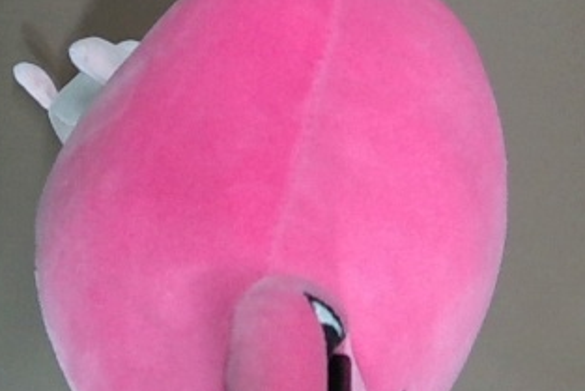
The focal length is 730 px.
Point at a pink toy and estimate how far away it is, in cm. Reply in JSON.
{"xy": [292, 144], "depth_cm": 17.2}
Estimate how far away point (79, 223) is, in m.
0.177
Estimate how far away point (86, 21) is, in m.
0.455
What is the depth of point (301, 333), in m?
0.137
